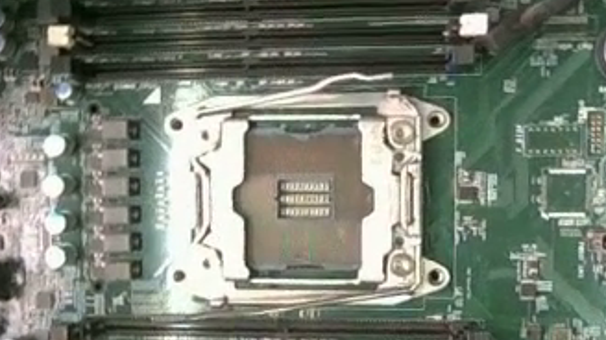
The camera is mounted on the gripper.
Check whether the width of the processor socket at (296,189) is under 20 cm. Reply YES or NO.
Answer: YES
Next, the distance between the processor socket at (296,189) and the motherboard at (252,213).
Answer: ~1.8 cm
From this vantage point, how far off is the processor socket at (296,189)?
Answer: ~26.4 cm
